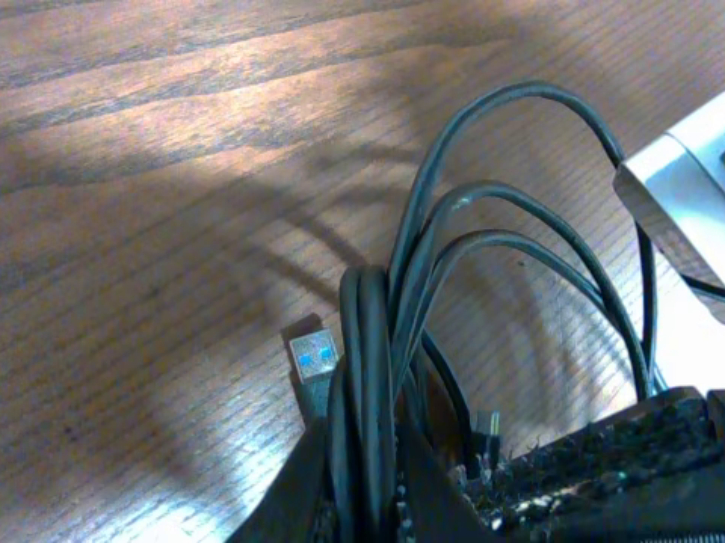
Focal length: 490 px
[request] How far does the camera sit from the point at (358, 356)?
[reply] I'd say 0.086m.
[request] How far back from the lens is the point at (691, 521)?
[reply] 0.077m or so.
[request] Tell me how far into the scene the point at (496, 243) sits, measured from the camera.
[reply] 0.171m from the camera.
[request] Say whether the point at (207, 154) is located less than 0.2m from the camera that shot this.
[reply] Yep.
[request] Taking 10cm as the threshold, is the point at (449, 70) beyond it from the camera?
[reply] Yep.
